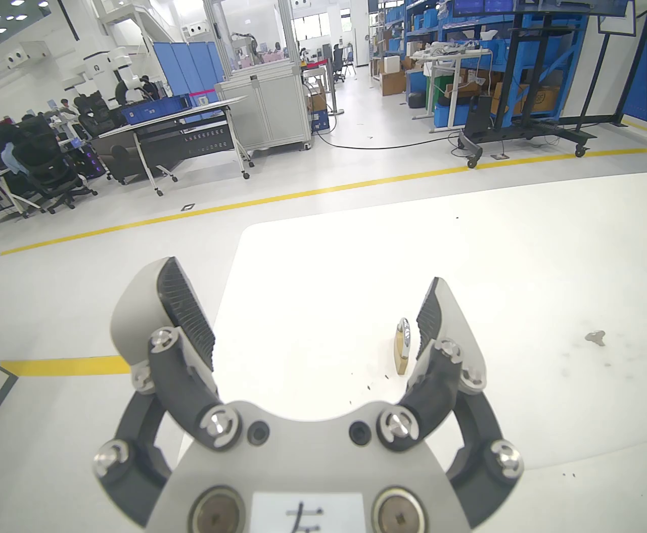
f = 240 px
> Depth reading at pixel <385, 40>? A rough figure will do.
514 cm
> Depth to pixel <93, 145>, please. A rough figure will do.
270 cm
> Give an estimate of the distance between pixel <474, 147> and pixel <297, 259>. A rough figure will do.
217 cm
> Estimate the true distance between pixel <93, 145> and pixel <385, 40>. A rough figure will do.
609 cm
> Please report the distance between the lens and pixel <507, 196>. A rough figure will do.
45 cm
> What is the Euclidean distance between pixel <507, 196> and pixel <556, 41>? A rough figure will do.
293 cm
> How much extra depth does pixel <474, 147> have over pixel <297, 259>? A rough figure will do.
144 cm
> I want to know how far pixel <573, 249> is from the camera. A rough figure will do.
34 cm
